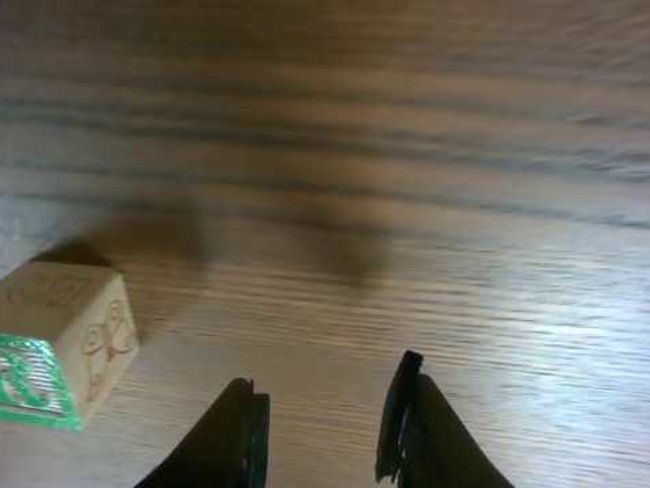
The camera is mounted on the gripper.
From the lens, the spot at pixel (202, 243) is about 114 mm away.
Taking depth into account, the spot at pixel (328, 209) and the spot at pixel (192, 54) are 45 mm apart.
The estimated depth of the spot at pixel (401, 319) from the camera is 118 mm.
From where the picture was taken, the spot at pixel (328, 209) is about 105 mm away.
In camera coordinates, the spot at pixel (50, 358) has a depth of 98 mm.
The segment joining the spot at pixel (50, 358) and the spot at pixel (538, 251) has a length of 116 mm.
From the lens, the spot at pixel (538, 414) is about 128 mm away.
